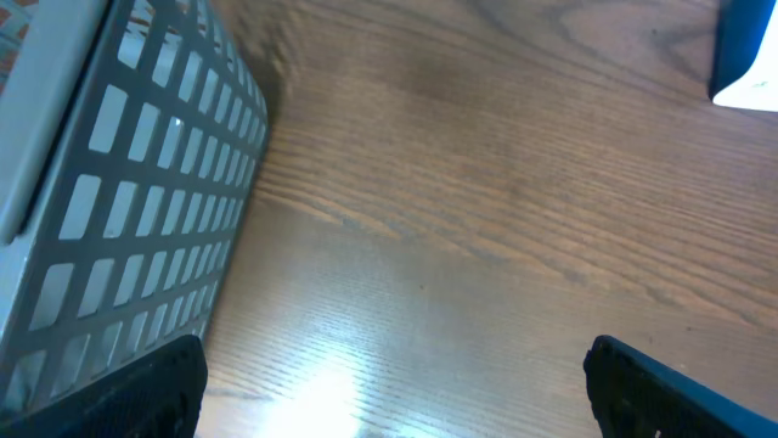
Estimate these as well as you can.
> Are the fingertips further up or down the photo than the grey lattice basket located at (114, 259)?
down
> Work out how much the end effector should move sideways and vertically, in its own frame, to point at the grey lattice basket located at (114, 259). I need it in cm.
left 13.2 centimeters / down 2.8 centimeters
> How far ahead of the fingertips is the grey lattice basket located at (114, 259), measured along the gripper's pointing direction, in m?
0.089 meters
